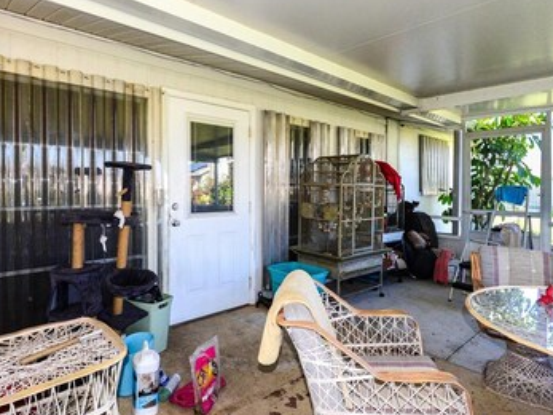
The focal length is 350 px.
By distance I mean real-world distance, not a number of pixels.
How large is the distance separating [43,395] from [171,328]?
1.68m

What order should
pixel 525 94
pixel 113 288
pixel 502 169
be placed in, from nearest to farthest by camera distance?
pixel 113 288
pixel 525 94
pixel 502 169

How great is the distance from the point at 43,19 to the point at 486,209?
5715 mm

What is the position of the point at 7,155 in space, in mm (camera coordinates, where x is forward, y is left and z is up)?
(2307, 1849, 364)

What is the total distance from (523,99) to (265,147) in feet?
11.5

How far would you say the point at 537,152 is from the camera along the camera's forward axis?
477 cm

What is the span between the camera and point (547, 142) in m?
4.61

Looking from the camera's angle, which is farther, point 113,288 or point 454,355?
point 454,355

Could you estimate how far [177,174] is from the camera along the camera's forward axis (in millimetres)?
3230

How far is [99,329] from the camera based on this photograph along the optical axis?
158 centimetres

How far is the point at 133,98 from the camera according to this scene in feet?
9.39

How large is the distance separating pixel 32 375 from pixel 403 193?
18.2 feet

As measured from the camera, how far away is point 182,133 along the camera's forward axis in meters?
3.23

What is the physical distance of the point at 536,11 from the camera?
8.35ft

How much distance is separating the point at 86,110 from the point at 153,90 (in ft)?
1.98

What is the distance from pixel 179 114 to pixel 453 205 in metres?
4.67

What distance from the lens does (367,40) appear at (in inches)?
120

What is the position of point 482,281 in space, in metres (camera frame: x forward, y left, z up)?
(2.85, -1.62, -0.57)

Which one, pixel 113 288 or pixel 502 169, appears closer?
pixel 113 288

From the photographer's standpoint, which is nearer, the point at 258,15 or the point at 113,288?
the point at 113,288

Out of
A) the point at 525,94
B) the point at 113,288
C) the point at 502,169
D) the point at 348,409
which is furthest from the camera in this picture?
the point at 502,169

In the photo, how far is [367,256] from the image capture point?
4.16 metres

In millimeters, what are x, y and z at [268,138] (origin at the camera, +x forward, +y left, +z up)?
(3924, 103, 808)
